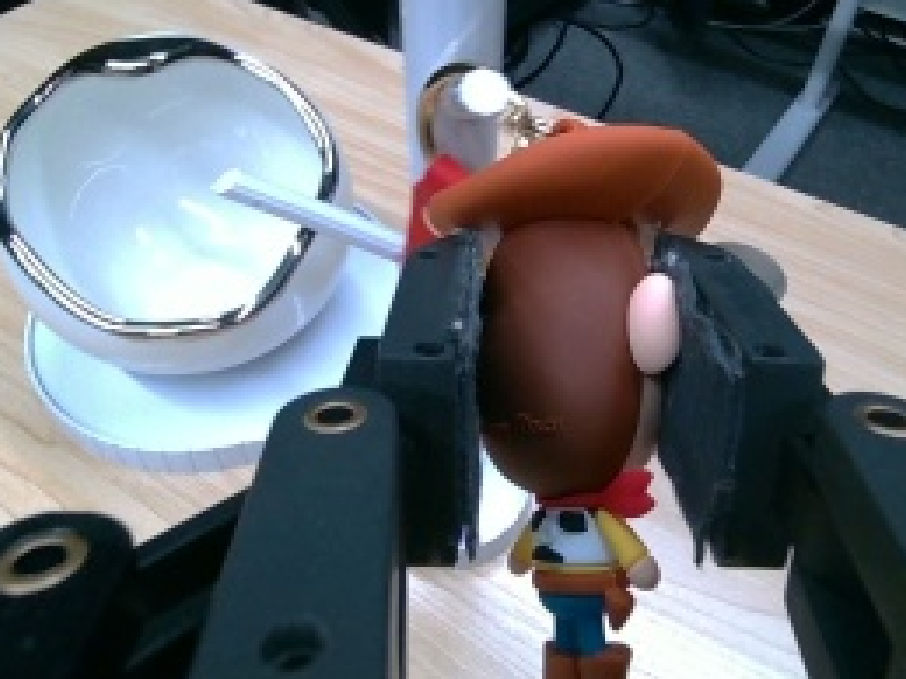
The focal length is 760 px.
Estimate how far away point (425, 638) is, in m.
0.261
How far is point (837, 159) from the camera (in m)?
1.529
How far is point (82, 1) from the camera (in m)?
0.575
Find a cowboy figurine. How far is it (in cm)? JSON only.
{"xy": [578, 197], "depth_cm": 10.0}
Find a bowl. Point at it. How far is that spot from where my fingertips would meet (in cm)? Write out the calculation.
Where the fingertips would meet: pixel (562, 316), depth ≈ 11.2 cm
Bowl: pixel (173, 278), depth ≈ 34.3 cm
Forward = object depth − fingertip depth = 34.3 − 11.2 = 23.1 cm
Right of the fingertips ≈ -15.8 cm
Down from the fingertips ≈ -0.4 cm
Straight-line distance = √(forward² + right² + down²) = √(23.1² + (-15.8)² + (-0.4)²) = 28.0 cm
